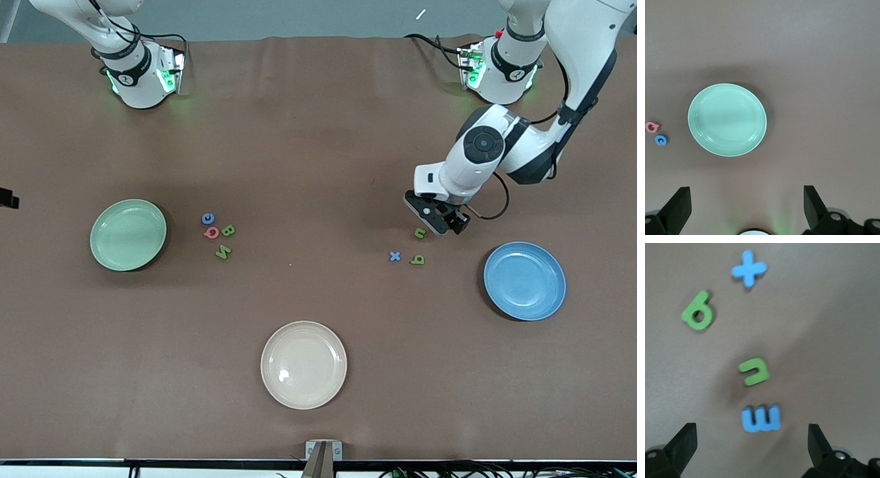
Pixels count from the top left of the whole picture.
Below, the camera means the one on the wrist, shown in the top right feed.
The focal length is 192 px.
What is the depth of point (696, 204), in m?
0.616
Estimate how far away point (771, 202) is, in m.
0.605
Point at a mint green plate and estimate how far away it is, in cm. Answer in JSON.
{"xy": [727, 120], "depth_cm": 50.2}
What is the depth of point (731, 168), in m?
0.563
